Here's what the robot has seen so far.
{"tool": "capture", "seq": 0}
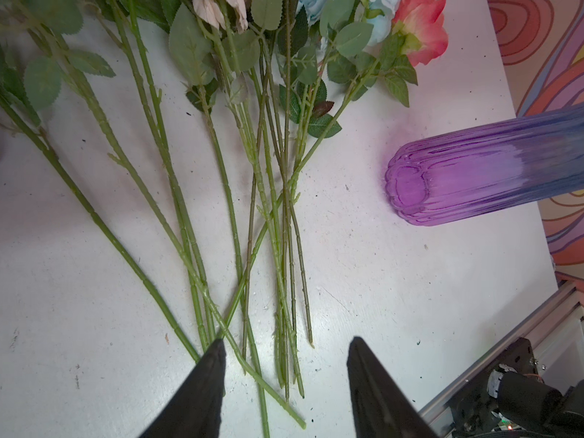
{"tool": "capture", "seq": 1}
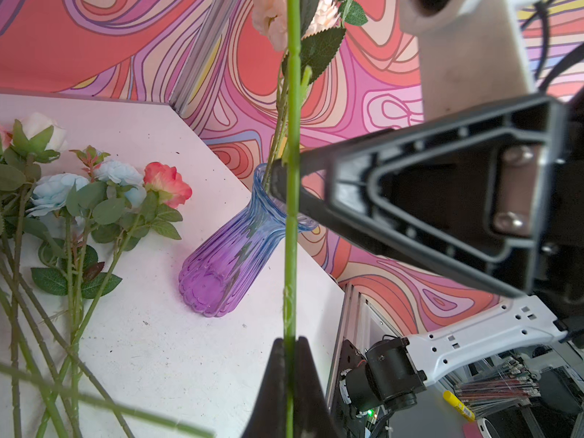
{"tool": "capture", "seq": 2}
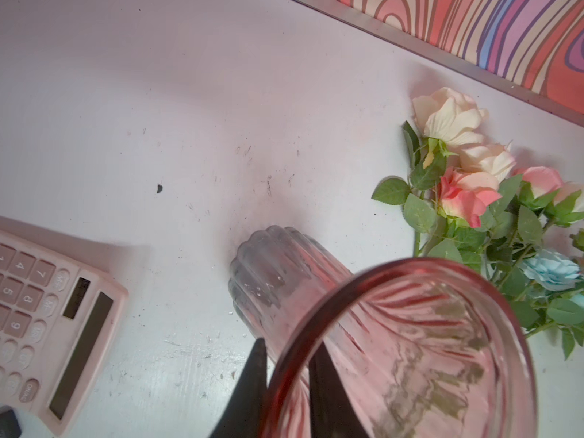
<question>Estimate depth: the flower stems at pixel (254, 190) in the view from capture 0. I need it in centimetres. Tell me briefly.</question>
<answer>Approximately 24.3cm.</answer>
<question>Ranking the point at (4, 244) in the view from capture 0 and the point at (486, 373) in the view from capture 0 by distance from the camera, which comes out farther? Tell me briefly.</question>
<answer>The farther one is the point at (486, 373) in the view from capture 0.</answer>
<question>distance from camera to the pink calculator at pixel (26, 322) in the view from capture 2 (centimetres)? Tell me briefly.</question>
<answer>The pink calculator at pixel (26, 322) in the view from capture 2 sits about 20.1cm away.</answer>
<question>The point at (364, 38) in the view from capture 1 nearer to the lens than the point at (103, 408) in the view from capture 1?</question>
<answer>no</answer>
